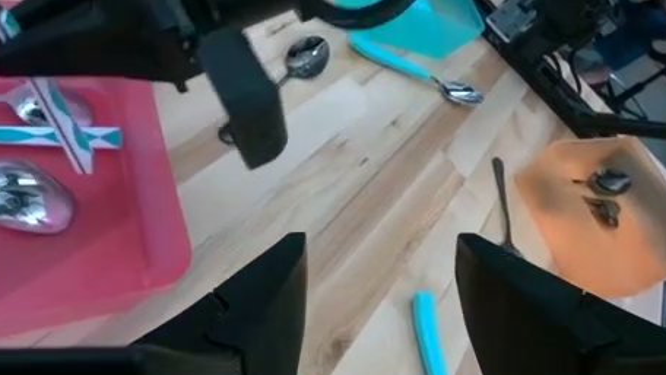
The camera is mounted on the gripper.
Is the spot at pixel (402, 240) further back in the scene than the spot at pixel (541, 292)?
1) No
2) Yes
2
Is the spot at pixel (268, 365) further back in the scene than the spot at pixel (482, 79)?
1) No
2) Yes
1
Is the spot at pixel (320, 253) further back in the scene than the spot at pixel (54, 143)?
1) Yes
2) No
1
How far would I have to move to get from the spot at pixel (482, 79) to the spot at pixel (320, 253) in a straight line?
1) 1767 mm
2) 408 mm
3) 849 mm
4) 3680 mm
2
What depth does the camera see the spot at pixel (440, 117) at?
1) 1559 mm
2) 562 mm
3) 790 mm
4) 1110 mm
2
